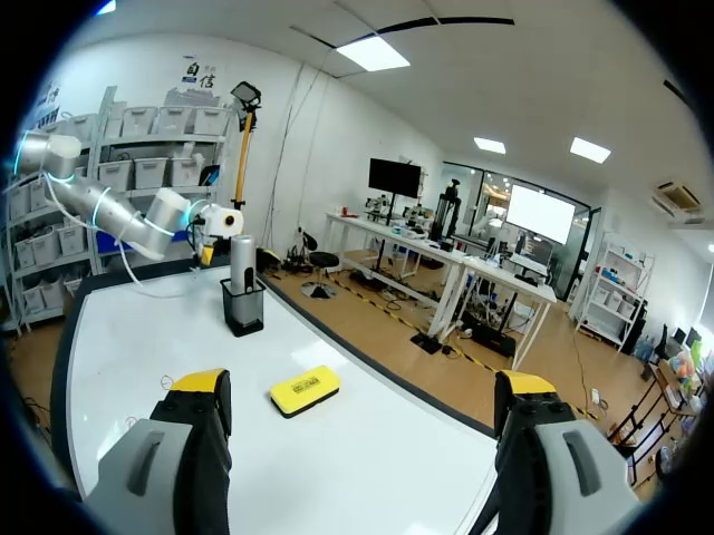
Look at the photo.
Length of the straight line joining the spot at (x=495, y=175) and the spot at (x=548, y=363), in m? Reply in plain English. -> A straight line from the spot at (x=495, y=175) to the spot at (x=548, y=363) would be 4.58 meters long.
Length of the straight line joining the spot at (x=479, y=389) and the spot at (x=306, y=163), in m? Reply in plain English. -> A straight line from the spot at (x=479, y=389) to the spot at (x=306, y=163) would be 2.97 meters long.
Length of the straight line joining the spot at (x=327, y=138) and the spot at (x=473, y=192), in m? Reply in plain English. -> A straight line from the spot at (x=327, y=138) to the spot at (x=473, y=192) would be 3.93 meters long.
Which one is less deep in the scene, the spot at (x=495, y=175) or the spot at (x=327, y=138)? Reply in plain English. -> Comparing the spot at (x=495, y=175) with the spot at (x=327, y=138), the nearer to the camera is the spot at (x=327, y=138).
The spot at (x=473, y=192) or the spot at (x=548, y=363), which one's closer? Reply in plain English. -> The spot at (x=548, y=363) and the spot at (x=473, y=192) differ in depth, and the closer of them is the spot at (x=548, y=363).
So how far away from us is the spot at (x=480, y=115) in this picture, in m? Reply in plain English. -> The spot at (x=480, y=115) lies at roughly 2.58 meters from the camera.
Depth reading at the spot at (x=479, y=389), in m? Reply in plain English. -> Looking through the camera, the spot at (x=479, y=389) is about 1.40 meters away.
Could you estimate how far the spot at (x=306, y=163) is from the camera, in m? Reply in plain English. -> The scene depth at the spot at (x=306, y=163) is 2.64 meters.
